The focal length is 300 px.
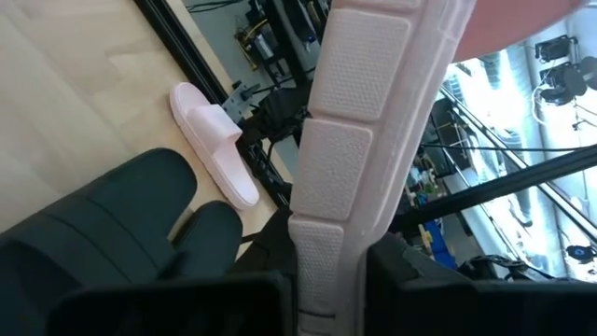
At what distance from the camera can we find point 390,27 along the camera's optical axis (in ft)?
0.227

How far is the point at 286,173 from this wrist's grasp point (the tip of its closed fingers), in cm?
73.6

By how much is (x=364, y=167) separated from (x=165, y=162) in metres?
0.294

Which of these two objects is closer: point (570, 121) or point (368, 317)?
point (368, 317)

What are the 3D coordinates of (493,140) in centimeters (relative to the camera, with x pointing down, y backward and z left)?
(-41.8, -411.9, -265.3)

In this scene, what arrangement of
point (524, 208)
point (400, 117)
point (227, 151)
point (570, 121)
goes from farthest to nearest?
1. point (524, 208)
2. point (570, 121)
3. point (227, 151)
4. point (400, 117)

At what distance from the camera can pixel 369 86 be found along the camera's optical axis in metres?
0.072

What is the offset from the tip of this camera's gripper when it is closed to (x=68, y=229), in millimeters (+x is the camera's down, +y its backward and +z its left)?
(21, -91, 166)

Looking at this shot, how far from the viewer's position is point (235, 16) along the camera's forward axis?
3.468 metres

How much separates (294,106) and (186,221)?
1.147ft

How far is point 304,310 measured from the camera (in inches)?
3.24

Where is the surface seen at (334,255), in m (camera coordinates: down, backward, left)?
(0.022, -0.079, -0.009)

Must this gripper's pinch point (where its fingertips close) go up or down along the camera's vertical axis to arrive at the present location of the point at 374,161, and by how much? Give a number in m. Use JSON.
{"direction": "up", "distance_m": 0.022}

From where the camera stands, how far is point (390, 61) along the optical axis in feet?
0.232

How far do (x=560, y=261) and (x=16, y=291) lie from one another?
5.400 meters

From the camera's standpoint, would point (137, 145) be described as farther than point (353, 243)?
Yes

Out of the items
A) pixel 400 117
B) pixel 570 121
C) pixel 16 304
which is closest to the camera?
pixel 400 117

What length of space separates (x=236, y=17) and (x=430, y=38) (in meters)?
3.886

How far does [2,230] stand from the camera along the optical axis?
8.26 inches

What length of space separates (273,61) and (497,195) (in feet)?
10.741

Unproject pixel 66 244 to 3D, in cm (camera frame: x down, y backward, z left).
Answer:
(4.9, -19.6, 15.4)

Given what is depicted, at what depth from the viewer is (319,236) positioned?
7.8cm

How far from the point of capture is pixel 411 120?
73 millimetres

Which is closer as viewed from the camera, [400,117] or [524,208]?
[400,117]

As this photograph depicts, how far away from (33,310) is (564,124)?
452.4 cm

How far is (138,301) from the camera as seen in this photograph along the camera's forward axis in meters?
0.036

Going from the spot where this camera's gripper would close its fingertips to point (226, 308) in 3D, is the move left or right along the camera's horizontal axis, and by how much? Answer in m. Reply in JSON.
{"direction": "left", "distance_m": 0.019}
